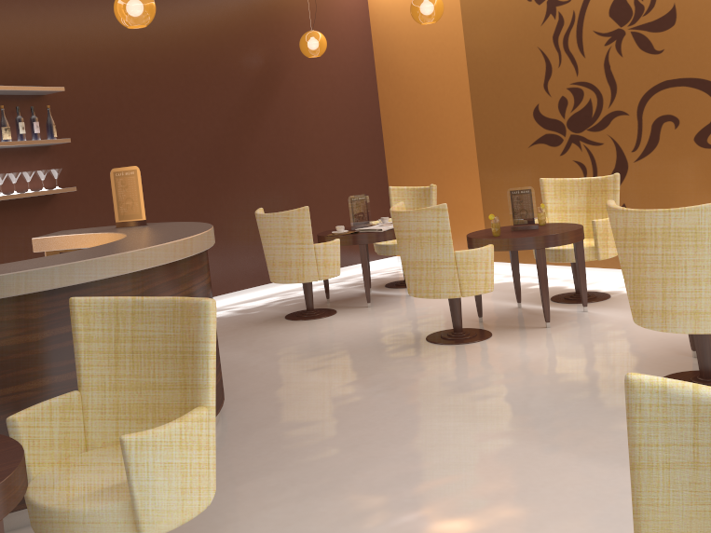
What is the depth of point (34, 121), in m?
6.939
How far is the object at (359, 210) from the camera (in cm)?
804.1
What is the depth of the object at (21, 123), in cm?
684.0
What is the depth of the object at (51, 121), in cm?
712.6
